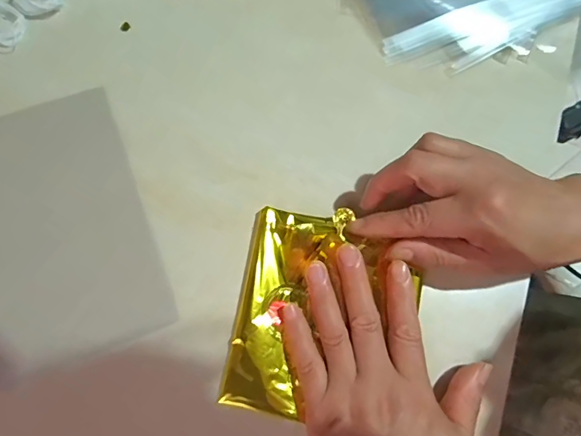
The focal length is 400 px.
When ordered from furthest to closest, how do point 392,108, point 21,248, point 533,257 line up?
point 392,108, point 21,248, point 533,257

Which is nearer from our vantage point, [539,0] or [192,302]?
[192,302]

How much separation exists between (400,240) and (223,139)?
0.15 meters

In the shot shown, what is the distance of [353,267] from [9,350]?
0.22 metres

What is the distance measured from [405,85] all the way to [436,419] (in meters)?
0.24

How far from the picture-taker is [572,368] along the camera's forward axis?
0.27 metres

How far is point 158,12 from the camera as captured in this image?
0.33 m

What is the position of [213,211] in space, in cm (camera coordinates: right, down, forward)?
(-5.5, -0.5, 28.2)

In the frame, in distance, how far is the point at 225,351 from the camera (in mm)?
258

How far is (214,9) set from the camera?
328mm

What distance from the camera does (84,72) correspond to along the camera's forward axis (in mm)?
311

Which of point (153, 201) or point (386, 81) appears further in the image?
point (386, 81)

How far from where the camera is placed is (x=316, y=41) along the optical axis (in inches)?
13.03

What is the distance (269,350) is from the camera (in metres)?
0.26

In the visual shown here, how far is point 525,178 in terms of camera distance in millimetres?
253

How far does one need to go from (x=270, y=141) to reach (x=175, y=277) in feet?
0.40

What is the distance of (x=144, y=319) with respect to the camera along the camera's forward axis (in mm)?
261

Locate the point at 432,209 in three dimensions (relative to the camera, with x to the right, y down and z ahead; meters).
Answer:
(0.088, -0.006, 0.249)

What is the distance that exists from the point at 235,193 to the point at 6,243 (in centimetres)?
16.3

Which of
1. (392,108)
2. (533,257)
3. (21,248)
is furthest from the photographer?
(392,108)

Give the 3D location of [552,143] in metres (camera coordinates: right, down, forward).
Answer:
(0.468, -0.134, 0.728)

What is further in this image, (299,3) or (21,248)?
(299,3)

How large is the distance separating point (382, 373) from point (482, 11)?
310mm
